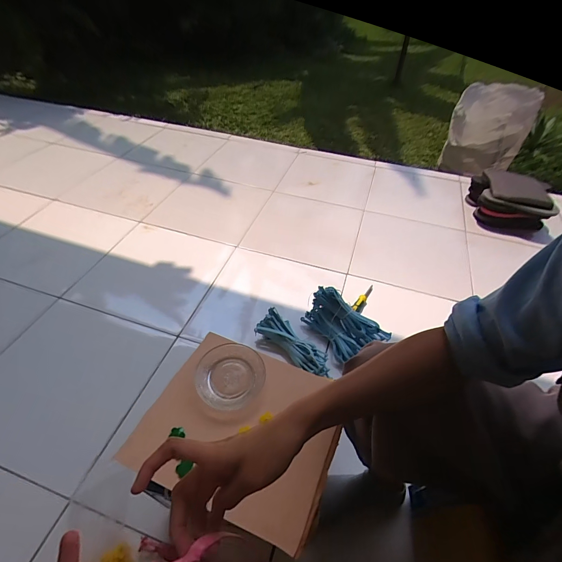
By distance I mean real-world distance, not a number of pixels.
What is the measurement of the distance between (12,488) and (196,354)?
1.558 feet

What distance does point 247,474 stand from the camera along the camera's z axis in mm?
257

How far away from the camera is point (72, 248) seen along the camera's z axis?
1086 millimetres

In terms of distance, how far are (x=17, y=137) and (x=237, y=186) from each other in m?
1.137

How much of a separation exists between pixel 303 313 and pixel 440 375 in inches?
22.98

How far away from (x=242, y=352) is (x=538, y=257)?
434 mm

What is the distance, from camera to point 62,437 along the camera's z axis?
73.8 cm

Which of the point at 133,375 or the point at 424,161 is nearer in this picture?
the point at 133,375

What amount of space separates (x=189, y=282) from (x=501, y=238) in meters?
1.068

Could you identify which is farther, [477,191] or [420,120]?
[420,120]

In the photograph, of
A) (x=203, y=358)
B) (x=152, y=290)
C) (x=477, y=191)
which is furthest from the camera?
(x=477, y=191)

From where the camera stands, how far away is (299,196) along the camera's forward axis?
1283 mm

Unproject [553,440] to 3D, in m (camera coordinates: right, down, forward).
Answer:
(0.298, 0.174, 0.350)

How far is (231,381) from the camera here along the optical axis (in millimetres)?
525

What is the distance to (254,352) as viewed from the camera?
55.8 centimetres

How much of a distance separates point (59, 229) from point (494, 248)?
1.490m

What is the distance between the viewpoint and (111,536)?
1.873 ft

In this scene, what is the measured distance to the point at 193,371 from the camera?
0.517m

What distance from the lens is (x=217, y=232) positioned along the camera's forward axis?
4.677 ft

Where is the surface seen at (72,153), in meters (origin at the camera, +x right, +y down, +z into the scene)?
(-0.968, -0.592, 1.482)

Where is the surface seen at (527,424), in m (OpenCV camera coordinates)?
(0.277, 0.162, 0.360)

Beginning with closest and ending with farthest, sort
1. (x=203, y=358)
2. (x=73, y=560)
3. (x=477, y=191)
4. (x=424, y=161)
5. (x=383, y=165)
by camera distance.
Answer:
1. (x=73, y=560)
2. (x=203, y=358)
3. (x=477, y=191)
4. (x=383, y=165)
5. (x=424, y=161)

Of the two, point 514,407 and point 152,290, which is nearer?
point 514,407
